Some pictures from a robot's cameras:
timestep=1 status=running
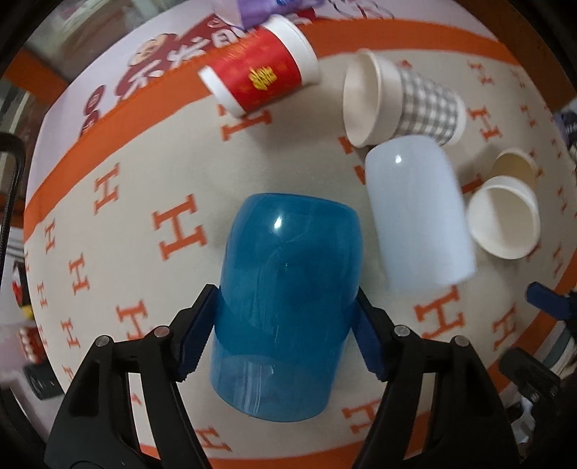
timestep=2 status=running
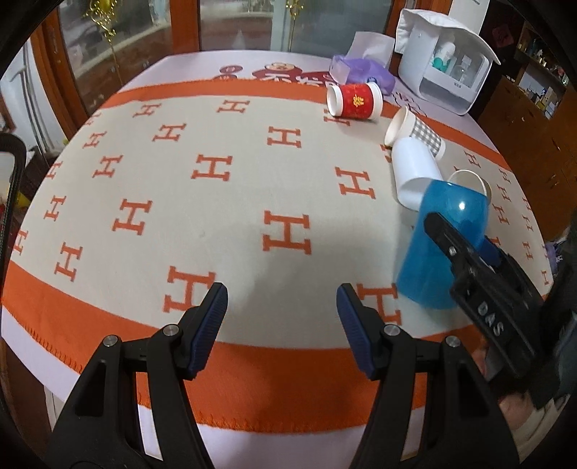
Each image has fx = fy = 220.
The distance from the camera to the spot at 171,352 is 6.3 centimeters.
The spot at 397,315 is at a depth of 18.5 centimeters.
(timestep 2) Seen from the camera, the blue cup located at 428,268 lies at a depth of 15.9 centimeters.
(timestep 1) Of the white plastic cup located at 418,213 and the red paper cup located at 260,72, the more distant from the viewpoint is the red paper cup.
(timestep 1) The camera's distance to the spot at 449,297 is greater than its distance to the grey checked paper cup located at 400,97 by 4.1 centimeters.
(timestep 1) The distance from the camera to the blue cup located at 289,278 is 8.5 centimeters.
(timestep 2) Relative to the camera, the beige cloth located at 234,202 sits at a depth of 23.1 centimeters.
